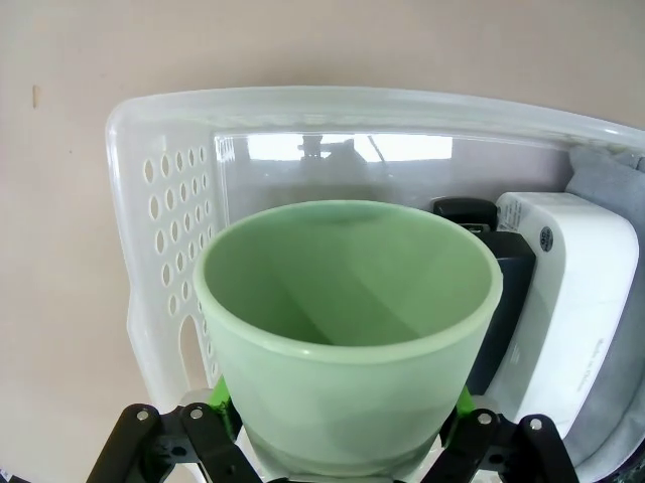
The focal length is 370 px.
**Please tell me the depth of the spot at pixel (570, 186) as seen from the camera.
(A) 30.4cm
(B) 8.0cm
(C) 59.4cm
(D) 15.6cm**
(D)

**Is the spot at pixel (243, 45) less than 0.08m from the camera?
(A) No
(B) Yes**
(A)

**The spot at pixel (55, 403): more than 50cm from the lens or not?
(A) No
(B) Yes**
(A)

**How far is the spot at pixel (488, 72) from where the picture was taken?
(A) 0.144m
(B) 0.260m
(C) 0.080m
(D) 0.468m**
(A)

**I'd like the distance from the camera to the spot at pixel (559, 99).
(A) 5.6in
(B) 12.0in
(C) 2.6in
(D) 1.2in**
(A)

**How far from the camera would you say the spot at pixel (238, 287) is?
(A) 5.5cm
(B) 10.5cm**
(B)

